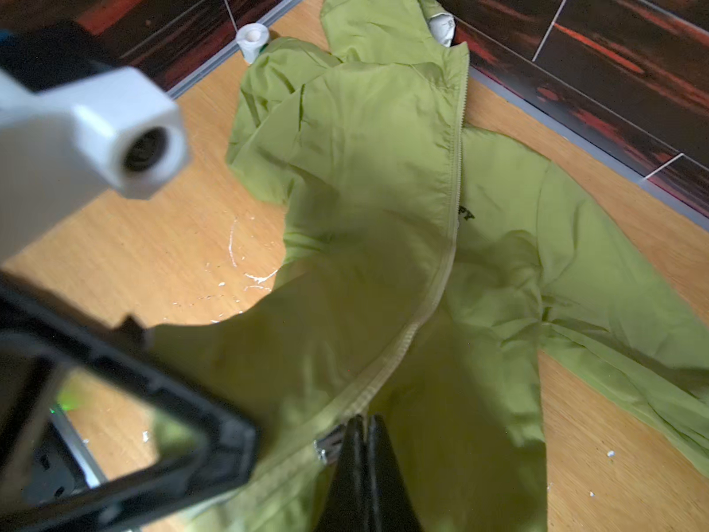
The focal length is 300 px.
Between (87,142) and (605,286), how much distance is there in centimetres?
48.7

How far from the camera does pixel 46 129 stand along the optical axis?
0.09 meters

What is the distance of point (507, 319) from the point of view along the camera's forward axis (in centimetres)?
31.0

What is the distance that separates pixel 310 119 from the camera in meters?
0.40

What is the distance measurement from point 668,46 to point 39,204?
541mm

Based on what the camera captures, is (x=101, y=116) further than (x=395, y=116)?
No

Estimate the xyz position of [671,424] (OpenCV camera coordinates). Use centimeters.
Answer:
(31.9, 14.8, 28.9)

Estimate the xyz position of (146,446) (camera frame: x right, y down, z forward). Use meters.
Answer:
(-0.237, 0.191, 0.345)

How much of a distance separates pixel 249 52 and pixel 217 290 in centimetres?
37.0

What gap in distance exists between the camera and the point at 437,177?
1.256ft

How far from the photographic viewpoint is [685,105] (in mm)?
339

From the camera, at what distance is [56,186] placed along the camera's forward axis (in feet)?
0.32

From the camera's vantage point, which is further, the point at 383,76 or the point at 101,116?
the point at 383,76

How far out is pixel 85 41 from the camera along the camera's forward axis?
10.1 cm

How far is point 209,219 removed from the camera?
0.43 metres

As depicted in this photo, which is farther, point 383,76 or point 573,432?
point 383,76

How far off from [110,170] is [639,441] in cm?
50.0
